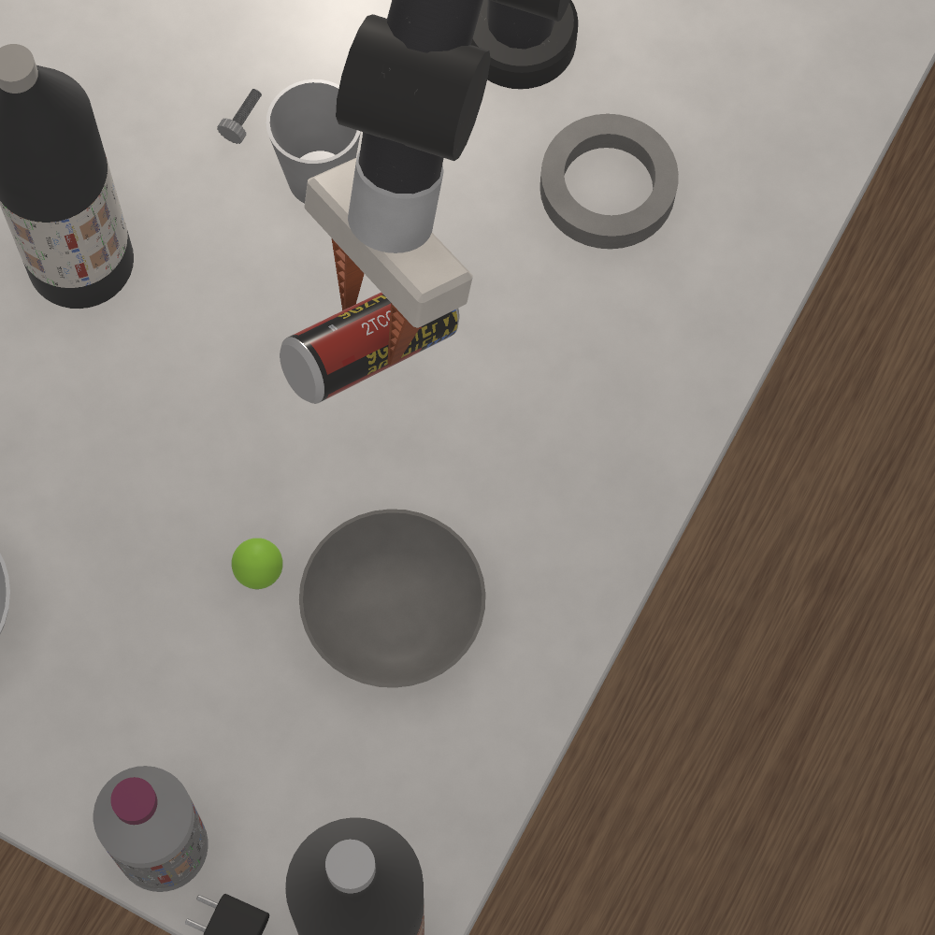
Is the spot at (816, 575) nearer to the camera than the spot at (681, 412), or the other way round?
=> the spot at (681, 412)
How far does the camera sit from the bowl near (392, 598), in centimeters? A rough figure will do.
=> approximately 169cm
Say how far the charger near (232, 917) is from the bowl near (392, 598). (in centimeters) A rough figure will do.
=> approximately 27cm
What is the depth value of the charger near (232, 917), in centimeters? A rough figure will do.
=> approximately 159cm
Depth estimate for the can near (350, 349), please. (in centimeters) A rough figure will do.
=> approximately 158cm
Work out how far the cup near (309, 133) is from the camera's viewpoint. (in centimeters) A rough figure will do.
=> approximately 180cm
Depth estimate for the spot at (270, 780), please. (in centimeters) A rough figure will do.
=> approximately 164cm
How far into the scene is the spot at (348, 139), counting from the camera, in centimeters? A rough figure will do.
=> approximately 179cm
